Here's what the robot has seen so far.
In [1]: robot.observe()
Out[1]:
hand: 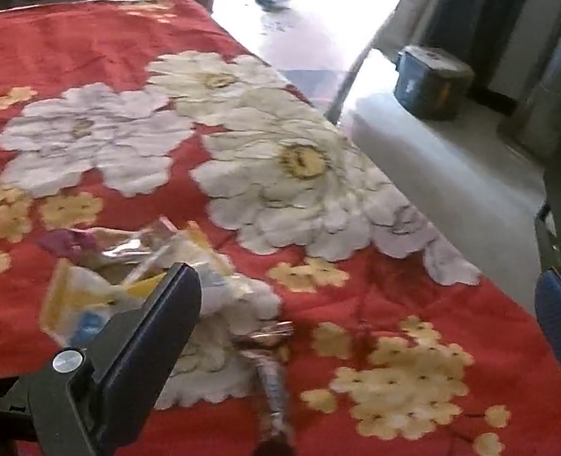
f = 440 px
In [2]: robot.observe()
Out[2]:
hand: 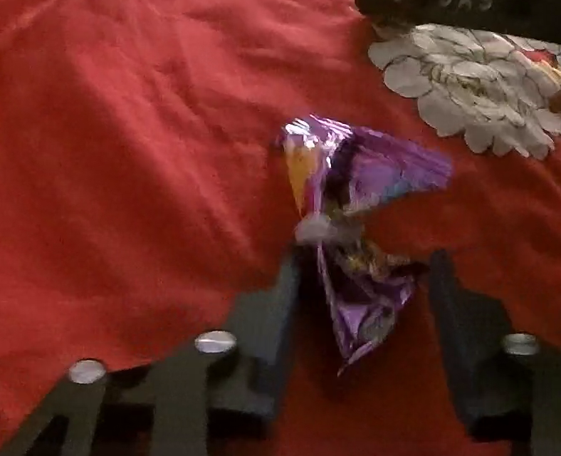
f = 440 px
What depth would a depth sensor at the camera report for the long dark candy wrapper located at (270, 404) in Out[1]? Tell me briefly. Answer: Close to 194mm.
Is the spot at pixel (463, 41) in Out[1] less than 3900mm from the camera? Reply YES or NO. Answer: YES.
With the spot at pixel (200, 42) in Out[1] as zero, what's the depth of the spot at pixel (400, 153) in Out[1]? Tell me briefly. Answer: About 1041mm further away.
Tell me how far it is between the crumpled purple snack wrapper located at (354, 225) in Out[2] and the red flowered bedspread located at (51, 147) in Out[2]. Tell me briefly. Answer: About 92mm apart.
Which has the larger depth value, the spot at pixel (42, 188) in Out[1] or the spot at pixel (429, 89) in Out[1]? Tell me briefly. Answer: The spot at pixel (429, 89) in Out[1] is more distant.
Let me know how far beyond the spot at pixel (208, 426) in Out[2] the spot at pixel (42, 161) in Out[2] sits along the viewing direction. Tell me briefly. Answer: The spot at pixel (42, 161) in Out[2] is farther by 50mm.
